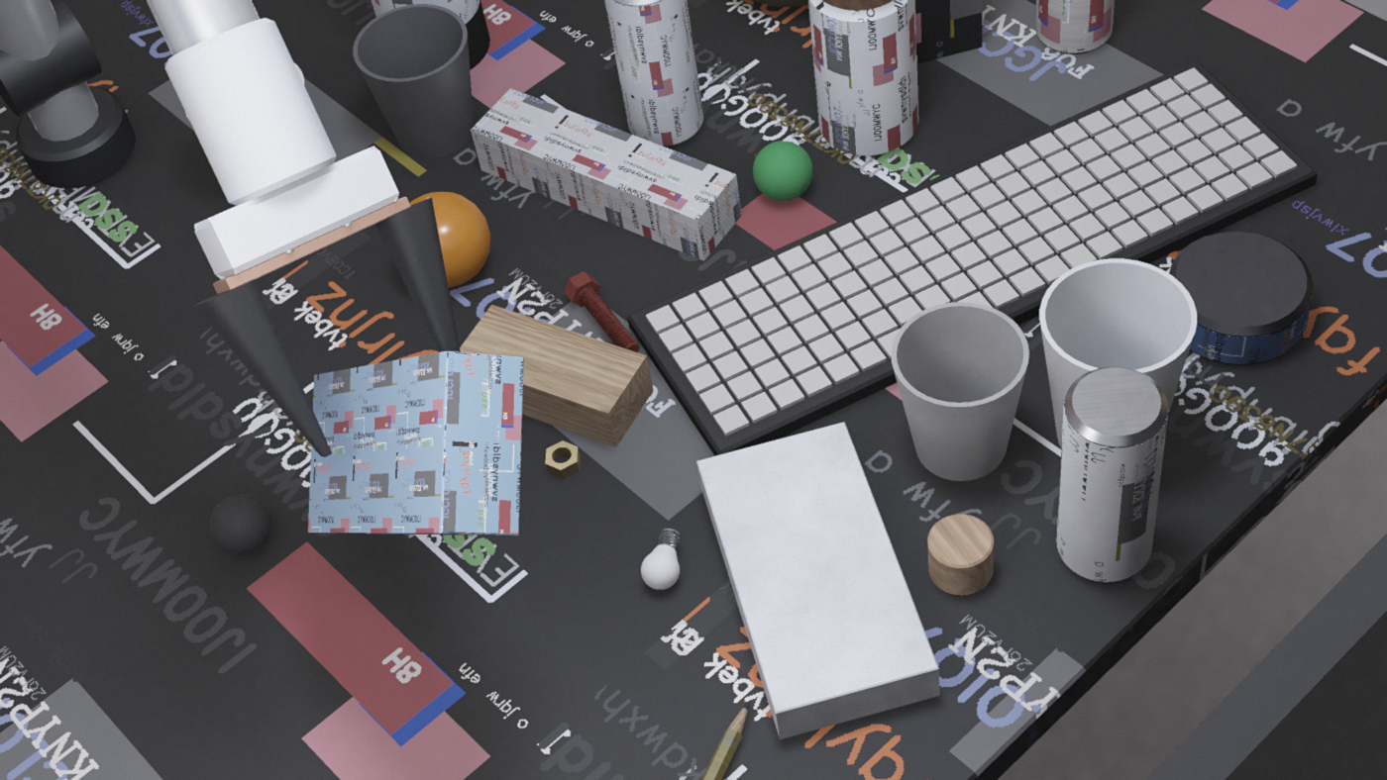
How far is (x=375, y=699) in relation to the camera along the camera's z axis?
1115mm

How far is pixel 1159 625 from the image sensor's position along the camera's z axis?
6.402 ft

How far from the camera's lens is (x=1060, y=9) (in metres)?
1.350

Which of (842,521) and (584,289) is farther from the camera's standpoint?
(584,289)

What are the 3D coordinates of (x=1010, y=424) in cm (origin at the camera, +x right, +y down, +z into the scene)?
(18.2, 2.0, 113.6)

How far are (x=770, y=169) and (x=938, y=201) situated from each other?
112mm

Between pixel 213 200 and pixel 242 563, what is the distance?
0.319 meters

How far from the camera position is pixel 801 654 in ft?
3.502

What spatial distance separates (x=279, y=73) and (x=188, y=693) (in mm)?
384

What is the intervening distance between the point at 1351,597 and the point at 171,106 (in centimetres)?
99.9

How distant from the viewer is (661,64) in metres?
1.307

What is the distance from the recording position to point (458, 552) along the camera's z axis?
1172 mm

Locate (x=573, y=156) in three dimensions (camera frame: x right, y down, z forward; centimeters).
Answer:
(-8.0, -15.5, 131.6)

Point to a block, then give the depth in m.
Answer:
(568, 374), 1.205 m

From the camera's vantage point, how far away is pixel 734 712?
108.4 centimetres

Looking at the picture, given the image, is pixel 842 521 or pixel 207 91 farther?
pixel 842 521

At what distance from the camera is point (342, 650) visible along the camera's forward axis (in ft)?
3.733

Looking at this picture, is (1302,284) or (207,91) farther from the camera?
(1302,284)

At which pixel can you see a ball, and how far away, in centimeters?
(783,170), 129.4 centimeters
